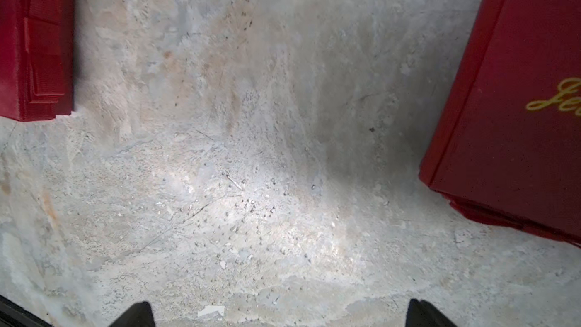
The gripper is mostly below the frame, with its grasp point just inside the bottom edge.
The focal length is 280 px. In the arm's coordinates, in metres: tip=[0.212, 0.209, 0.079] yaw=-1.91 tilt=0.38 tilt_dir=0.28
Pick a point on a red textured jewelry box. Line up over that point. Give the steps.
Red textured jewelry box: at (545, 157)
Where the gripper would land: (304, 231)
Gap right in the image ≈ 0.092 m
Gap up in the image ≈ 0.051 m
Image right, in the arm's axes = (cos(yaw), sin(yaw)) = (cos(-1.91), sin(-1.91)) = (-0.333, -0.943)
Image up, in the arm's axes = (-sin(yaw), cos(yaw)) = (0.943, -0.333)
Move = gap right * image right + gap up * image up = 0.092 * (-0.333, -0.943) + 0.051 * (0.943, -0.333) = (0.017, -0.104) m
New position = tip + move = (0.212, 0.209) + (0.017, -0.104) = (0.229, 0.105) m
Length of the move = sqrt(0.017^2 + (-0.104)^2) = 0.105 m
Lined up before the move (within 0.02 m)? 0.105 >= 0.02, so no
